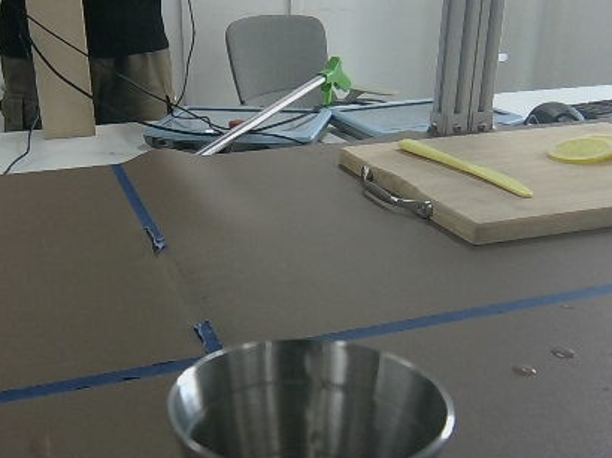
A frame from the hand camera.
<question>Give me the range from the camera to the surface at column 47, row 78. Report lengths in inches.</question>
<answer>47 in</answer>
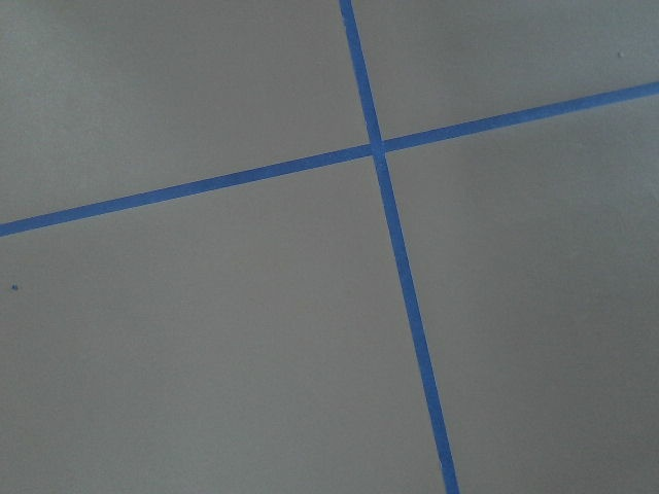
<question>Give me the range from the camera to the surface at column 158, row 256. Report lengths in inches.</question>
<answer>15 in</answer>
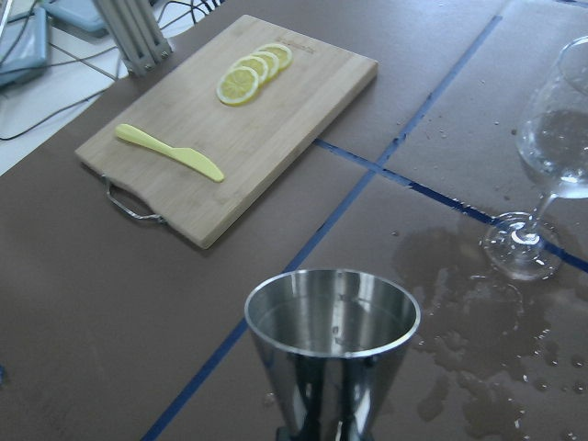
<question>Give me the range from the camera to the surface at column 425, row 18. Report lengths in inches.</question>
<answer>24 in</answer>
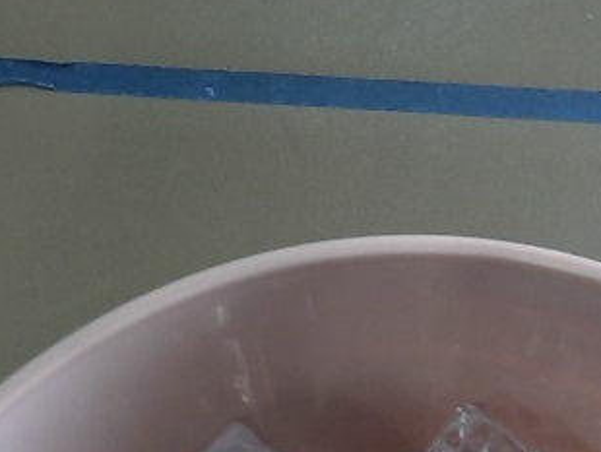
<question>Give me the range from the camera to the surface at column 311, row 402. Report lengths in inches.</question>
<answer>8 in</answer>
